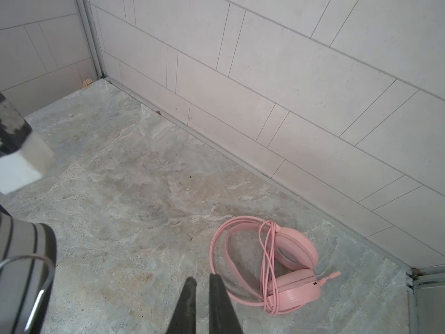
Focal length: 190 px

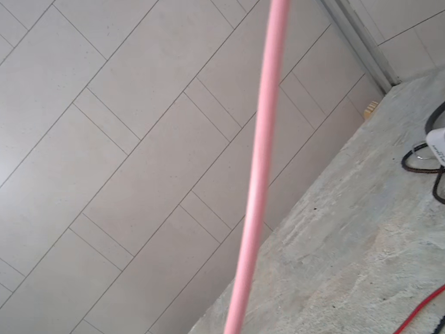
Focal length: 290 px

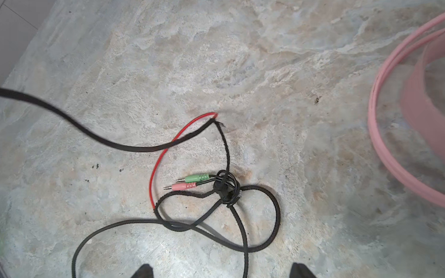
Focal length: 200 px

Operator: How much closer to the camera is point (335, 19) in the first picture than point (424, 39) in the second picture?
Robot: 218 mm
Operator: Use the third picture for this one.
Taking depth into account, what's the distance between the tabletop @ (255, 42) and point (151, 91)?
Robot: 167 mm
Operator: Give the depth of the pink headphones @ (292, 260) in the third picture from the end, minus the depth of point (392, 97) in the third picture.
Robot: 182 mm
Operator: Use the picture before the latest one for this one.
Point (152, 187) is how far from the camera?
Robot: 584 mm
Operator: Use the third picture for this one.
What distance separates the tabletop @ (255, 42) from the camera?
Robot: 292 mm
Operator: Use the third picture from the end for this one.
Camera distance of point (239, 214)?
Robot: 503 mm
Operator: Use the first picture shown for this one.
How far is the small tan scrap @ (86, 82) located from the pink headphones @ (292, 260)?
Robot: 820 mm
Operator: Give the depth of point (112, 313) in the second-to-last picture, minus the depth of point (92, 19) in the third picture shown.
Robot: 142 mm
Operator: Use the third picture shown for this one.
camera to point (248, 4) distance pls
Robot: 314 mm
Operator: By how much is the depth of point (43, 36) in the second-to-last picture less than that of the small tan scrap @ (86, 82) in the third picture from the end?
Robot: 93 mm
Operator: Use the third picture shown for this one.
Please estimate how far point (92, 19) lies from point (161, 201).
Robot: 378 mm
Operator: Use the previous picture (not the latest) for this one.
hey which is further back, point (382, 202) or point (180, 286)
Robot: point (180, 286)
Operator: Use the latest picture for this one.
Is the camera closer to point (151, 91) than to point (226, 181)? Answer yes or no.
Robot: no
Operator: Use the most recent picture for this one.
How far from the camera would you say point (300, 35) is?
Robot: 275 mm
